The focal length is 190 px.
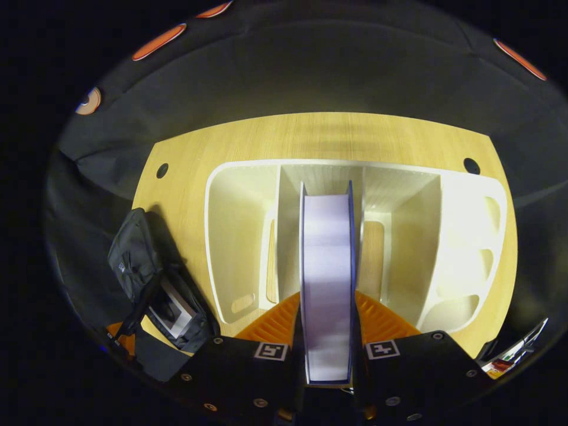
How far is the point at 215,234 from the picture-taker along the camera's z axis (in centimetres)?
22.4

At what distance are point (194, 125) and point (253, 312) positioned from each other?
0.520m

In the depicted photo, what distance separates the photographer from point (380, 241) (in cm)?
30.6

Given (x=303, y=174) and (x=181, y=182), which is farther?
(x=181, y=182)

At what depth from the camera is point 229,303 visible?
9.54 inches

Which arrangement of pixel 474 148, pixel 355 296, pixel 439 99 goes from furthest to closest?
pixel 474 148 > pixel 439 99 > pixel 355 296

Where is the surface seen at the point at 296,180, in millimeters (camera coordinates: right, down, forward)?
(13, -41, 208)

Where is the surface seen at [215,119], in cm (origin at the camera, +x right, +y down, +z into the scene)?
(-18.1, -25.6, 39.2)

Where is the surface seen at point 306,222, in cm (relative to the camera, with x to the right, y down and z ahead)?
(1.6, 0.8, 13.4)

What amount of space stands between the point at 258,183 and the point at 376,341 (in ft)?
0.727

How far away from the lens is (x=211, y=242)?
8.49 inches

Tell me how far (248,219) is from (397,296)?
277 mm

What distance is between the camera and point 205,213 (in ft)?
0.679

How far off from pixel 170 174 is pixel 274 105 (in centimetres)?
35.5

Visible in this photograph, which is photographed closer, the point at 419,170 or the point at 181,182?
the point at 419,170

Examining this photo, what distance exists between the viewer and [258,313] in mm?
328

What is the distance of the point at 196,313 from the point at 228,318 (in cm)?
18.1

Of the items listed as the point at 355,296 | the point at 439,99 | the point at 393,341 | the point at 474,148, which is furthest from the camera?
the point at 474,148

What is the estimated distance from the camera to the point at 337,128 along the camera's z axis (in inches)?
14.32

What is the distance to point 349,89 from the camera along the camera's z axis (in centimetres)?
25.0

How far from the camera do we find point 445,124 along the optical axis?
293 millimetres

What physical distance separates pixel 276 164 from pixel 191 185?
0.340 metres

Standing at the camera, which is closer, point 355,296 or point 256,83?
point 355,296
